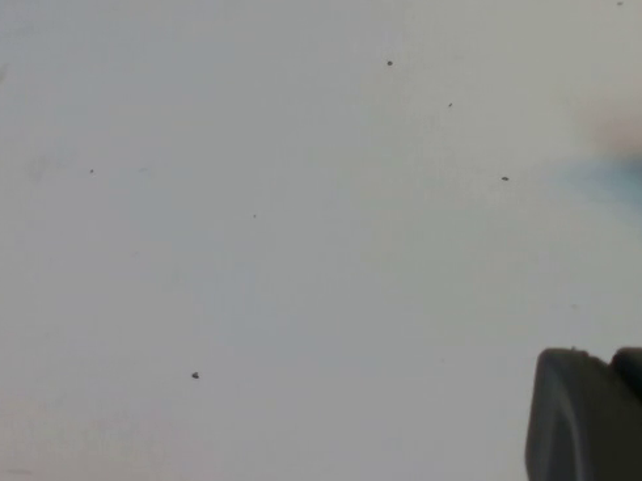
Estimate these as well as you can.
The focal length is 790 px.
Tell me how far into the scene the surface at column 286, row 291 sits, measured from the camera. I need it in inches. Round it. About 13 in from the camera.
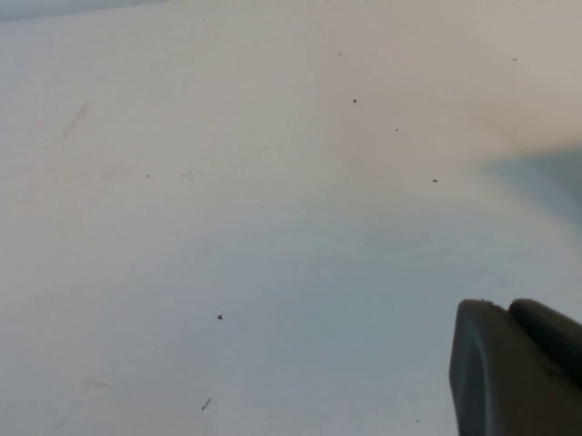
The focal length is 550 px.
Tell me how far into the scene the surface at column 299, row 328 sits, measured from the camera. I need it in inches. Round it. About 11 in from the camera.
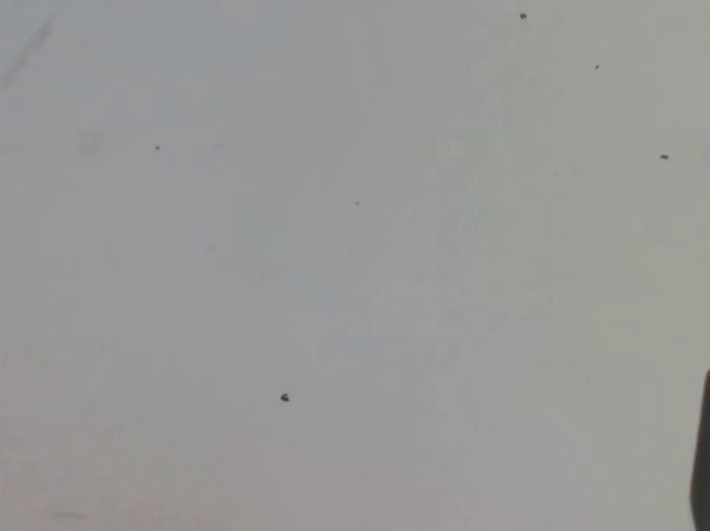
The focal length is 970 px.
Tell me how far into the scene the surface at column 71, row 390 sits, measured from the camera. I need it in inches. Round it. About 13 in from the camera.
